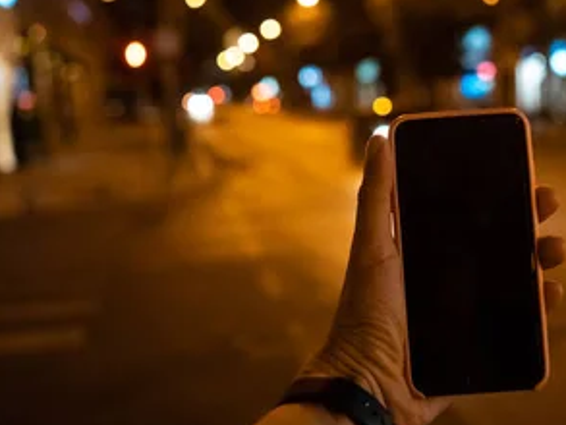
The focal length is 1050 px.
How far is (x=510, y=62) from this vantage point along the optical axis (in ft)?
163

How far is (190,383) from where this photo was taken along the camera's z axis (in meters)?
7.12

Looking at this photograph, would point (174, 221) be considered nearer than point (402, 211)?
No

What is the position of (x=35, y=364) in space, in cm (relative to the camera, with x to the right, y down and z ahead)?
(-182, 112, 795)

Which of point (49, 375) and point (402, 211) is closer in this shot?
point (402, 211)

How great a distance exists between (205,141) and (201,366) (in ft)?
115

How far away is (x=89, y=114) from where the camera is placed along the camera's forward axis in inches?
2505

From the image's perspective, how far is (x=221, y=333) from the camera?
28.1 feet

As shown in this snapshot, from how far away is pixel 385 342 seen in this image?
179cm

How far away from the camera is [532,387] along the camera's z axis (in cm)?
178

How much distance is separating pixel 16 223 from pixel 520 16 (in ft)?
117

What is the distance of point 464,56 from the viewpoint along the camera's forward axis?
5040cm

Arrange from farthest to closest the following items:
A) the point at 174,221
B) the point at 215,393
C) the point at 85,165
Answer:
the point at 85,165 → the point at 174,221 → the point at 215,393

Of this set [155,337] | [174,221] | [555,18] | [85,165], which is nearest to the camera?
[155,337]

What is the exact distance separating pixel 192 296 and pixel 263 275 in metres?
1.22

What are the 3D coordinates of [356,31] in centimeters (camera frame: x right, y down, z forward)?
(508, -1247, 7290)

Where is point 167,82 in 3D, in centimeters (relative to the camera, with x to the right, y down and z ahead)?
(-279, -315, 2590)

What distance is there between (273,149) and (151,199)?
1634cm

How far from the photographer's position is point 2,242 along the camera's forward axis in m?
14.9

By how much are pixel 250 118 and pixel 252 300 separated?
67.5 meters

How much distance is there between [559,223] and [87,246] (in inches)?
245

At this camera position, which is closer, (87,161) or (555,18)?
(87,161)

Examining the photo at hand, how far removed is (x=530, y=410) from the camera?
607 cm
